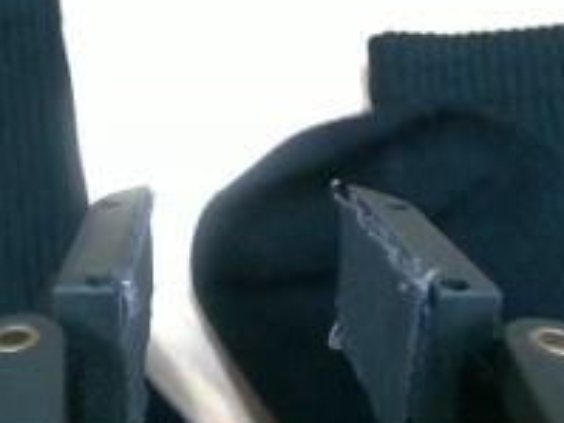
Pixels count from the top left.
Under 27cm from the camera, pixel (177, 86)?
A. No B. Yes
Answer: B. Yes
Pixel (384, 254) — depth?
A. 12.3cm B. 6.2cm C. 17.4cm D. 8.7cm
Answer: D. 8.7cm
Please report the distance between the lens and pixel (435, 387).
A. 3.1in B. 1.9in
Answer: A. 3.1in
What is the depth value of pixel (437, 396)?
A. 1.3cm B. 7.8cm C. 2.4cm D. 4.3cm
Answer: B. 7.8cm
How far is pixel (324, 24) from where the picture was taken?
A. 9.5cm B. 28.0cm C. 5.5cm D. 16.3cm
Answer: D. 16.3cm
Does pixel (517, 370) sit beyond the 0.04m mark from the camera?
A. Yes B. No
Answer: A. Yes
